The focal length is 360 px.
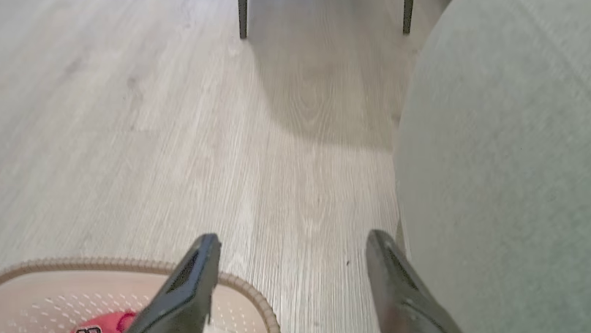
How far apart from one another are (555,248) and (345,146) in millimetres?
454

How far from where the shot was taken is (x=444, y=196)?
0.283m

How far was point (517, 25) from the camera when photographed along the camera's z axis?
9.67 inches

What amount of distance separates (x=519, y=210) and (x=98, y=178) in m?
0.606

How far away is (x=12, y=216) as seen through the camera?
0.554 metres

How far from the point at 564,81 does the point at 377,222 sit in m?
0.342

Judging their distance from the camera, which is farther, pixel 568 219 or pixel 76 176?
pixel 76 176

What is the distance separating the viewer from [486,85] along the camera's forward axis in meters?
0.249

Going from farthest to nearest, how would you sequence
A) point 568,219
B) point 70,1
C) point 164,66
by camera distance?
point 70,1, point 164,66, point 568,219

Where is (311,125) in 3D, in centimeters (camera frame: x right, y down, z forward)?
(3.0, -7.5, 66.1)

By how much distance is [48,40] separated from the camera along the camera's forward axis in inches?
36.68

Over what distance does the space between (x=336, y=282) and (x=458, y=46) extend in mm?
306

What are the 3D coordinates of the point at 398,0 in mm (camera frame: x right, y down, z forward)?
(274, -441, 977)

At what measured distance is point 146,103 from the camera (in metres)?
0.731

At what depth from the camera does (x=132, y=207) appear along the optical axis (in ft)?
1.818

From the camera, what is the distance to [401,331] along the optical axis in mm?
79

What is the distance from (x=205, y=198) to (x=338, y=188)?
0.207 meters

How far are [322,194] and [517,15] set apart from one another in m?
0.357

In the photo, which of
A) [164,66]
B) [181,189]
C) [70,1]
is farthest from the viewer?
[70,1]

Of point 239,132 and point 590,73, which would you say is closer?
point 590,73

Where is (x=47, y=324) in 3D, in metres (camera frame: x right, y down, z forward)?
(-0.258, 0.164, 0.358)

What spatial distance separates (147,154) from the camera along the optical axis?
0.630m

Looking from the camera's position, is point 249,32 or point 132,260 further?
point 249,32
